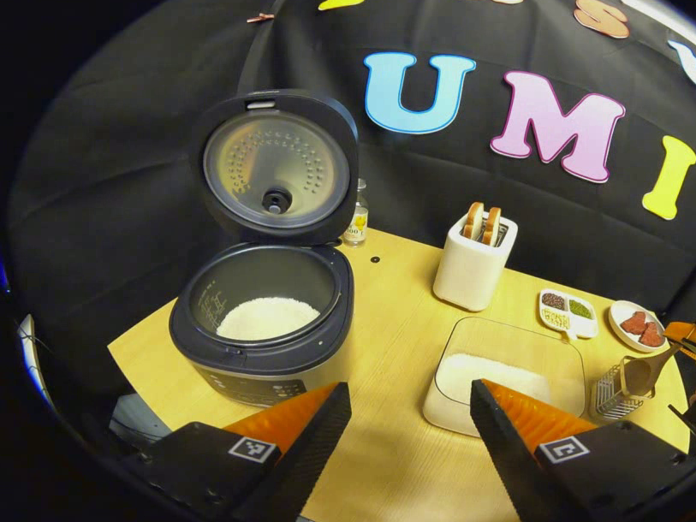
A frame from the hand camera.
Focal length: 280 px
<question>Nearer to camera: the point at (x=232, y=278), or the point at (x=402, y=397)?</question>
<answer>The point at (x=402, y=397) is closest.</answer>
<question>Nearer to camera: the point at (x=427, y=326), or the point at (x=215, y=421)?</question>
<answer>The point at (x=215, y=421) is closest.</answer>
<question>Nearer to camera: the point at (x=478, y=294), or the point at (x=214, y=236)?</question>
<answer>The point at (x=478, y=294) is closest.</answer>
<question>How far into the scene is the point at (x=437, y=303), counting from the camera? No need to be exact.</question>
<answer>The point at (x=437, y=303) sits about 531 mm away.</answer>
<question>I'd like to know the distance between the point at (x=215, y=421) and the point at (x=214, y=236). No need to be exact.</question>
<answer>About 843 mm apart.</answer>
